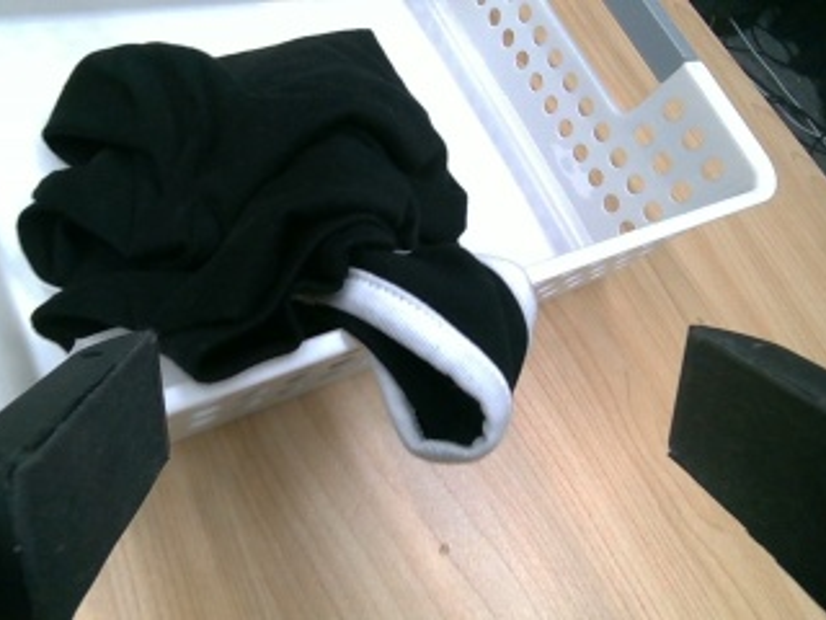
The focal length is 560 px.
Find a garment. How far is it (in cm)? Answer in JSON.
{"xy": [259, 174], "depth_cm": 15.9}
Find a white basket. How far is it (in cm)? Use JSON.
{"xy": [582, 171], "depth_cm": 27.5}
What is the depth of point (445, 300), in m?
0.130
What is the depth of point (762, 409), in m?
0.074
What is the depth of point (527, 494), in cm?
22.1
